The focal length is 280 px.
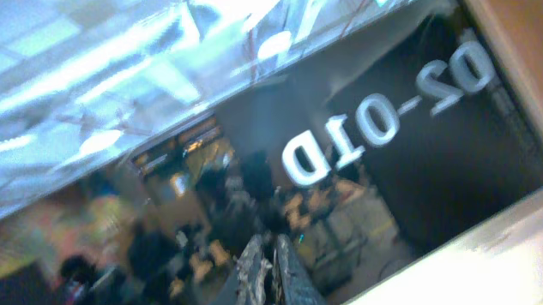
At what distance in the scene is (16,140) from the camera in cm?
50.0

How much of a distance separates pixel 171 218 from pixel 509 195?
0.656m

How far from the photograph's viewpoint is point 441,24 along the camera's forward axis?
558 millimetres

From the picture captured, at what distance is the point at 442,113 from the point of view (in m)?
0.552

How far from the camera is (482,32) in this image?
530mm

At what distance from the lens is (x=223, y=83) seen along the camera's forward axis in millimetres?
538

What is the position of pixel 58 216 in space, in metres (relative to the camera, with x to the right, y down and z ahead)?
(-0.415, 0.125, 0.534)

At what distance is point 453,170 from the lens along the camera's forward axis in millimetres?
545

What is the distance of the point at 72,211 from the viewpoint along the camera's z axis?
53.4 cm

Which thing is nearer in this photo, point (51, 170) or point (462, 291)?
point (462, 291)

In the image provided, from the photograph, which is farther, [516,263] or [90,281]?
[90,281]

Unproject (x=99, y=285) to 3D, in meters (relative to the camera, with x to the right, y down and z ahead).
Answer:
(-0.329, 0.256, 0.526)

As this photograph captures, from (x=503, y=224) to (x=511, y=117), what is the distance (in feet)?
0.679

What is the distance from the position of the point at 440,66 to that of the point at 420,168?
20.9cm

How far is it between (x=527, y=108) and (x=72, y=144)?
0.852 metres

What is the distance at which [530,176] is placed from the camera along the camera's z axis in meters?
0.541

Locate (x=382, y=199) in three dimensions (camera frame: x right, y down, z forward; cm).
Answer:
(21.5, 9.1, 54.1)

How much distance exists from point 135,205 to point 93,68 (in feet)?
0.846

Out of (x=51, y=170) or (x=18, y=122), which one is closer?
(x=18, y=122)

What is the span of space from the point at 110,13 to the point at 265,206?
16.04 inches

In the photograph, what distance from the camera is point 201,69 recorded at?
0.520m
